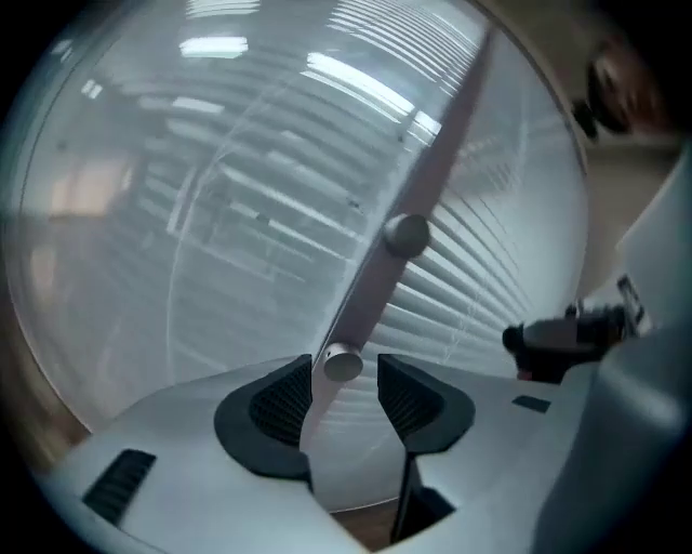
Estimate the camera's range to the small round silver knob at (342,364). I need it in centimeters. 11.0 centimeters
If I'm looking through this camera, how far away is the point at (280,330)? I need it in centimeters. 13.5 centimeters
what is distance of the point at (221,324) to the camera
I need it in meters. 0.121 meters
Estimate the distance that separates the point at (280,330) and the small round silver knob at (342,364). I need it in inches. 2.5 inches
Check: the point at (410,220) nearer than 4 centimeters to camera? no
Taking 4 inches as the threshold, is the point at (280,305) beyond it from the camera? yes
